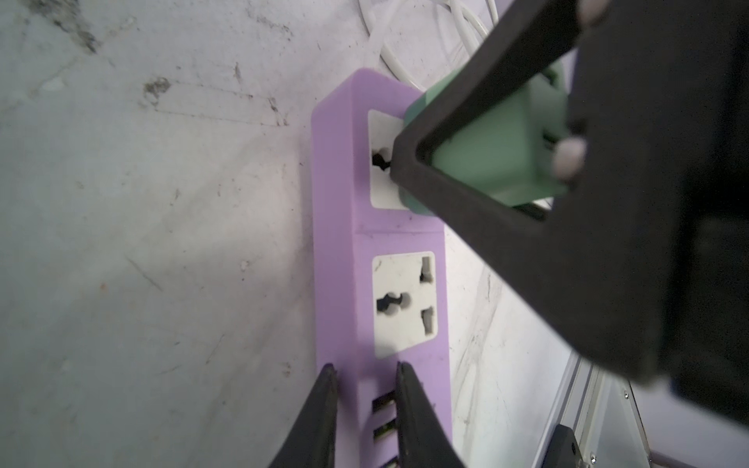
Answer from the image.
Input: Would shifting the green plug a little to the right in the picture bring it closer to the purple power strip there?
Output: no
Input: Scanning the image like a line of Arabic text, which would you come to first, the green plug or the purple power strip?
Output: the green plug
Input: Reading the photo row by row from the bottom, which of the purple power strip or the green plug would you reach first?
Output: the purple power strip
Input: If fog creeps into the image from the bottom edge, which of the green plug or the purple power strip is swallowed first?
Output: the purple power strip
